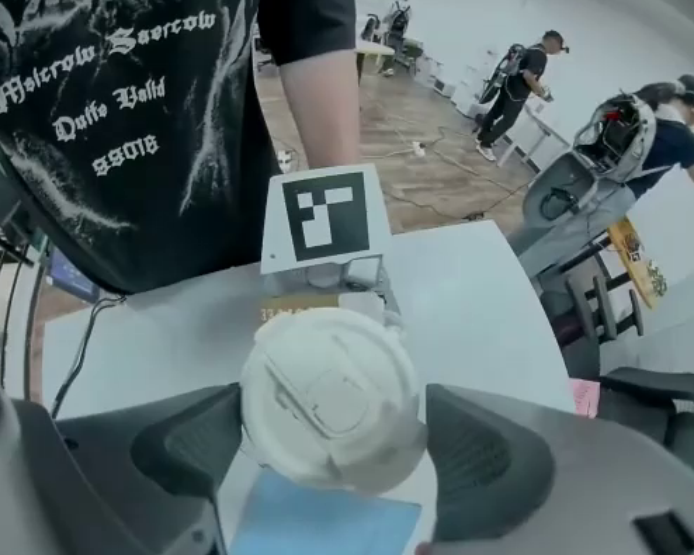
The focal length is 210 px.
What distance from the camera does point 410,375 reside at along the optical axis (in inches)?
3.02

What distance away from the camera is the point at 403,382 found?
0.247 ft

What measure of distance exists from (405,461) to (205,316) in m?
0.305

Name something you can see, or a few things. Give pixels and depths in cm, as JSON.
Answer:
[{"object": "lid", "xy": [328, 396], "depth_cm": 6.9}]

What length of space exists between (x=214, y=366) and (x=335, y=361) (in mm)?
256

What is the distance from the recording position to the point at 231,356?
0.252m

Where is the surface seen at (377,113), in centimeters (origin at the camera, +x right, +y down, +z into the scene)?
(41.1, -207.4, 230.8)

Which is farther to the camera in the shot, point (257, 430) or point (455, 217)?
point (455, 217)

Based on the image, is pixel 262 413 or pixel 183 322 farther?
pixel 183 322

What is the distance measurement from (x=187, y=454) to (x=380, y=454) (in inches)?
2.58

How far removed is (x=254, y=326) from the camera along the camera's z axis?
276 mm

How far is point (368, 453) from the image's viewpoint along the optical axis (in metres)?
0.065

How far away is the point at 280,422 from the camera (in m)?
0.066

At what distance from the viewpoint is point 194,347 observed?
246mm

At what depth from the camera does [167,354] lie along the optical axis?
9.14 inches

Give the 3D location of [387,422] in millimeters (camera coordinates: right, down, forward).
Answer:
(16, 54, 70)

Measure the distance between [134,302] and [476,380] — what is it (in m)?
0.571

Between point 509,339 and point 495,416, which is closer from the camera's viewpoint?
point 495,416
